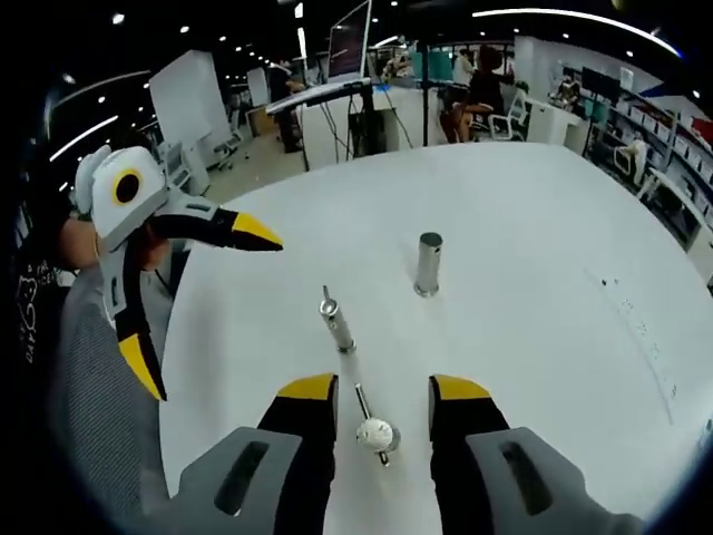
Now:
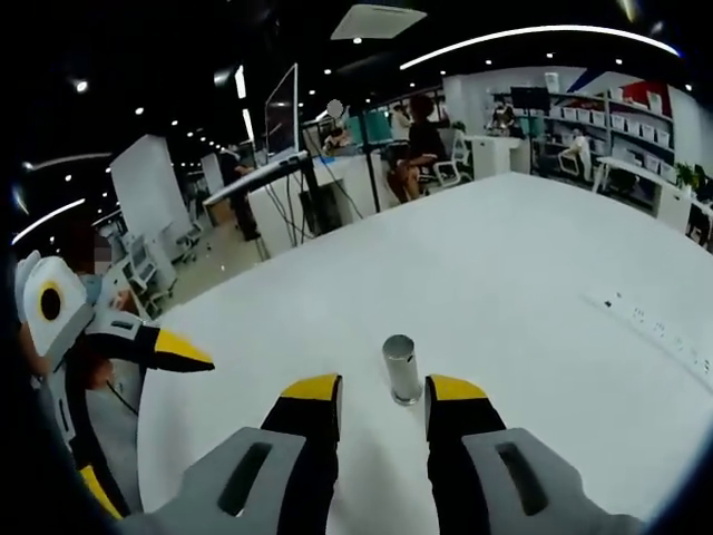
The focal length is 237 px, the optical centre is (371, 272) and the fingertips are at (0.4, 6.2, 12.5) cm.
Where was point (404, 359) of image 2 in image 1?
[433, 249]
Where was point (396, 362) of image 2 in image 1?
[427, 250]
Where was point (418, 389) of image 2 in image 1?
[435, 285]
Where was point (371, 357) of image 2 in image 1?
[403, 255]
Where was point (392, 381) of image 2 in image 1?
[418, 271]
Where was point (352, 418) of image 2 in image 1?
[376, 313]
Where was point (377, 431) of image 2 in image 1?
[395, 325]
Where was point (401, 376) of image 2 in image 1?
[426, 267]
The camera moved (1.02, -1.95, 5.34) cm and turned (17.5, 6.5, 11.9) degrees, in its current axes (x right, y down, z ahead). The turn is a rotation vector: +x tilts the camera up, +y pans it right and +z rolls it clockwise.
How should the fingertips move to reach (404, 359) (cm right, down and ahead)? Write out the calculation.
Match in image 1: (433, 249)
Lens distortion: too large to triangulate
Depth ~ 13.2 cm
Right of the camera ~ 2.0 cm
Down from the camera ~ 5.2 cm
From the fingertips = (right, down, depth) - fingertips = (2.0, 5.2, 13.2) - (0.4, 6.2, 12.5) = (1.6, -1.0, 0.7) cm
Between the fingers? maybe
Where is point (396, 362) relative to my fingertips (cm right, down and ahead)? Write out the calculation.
Match in image 1: (427, 250)
Lens distortion: too large to triangulate
Depth ~ 13.5 cm
Right of the camera ~ 1.5 cm
Down from the camera ~ 5.5 cm
From the fingertips = (right, down, depth) - fingertips = (1.5, 5.5, 13.5) - (0.4, 6.2, 12.5) = (1.1, -0.7, 1.0) cm
Between the fingers? maybe
